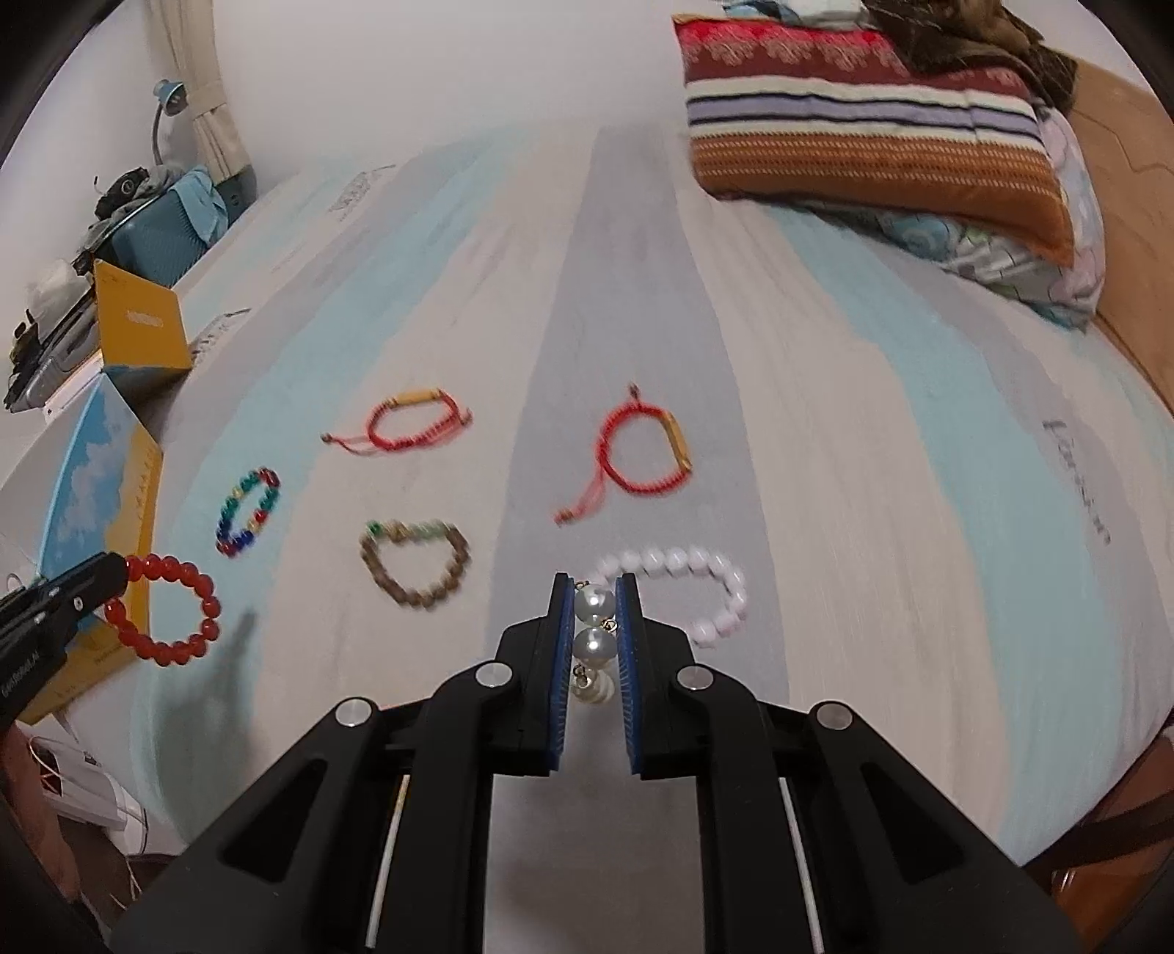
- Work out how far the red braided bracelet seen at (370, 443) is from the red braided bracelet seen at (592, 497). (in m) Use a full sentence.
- The estimated distance from the red braided bracelet seen at (592, 497) to the red braided bracelet seen at (370, 443) is 0.162 m.
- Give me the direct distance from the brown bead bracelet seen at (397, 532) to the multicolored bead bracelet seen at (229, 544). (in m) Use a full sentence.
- The actual distance between the brown bead bracelet seen at (397, 532) and the multicolored bead bracelet seen at (229, 544) is close to 0.146 m.
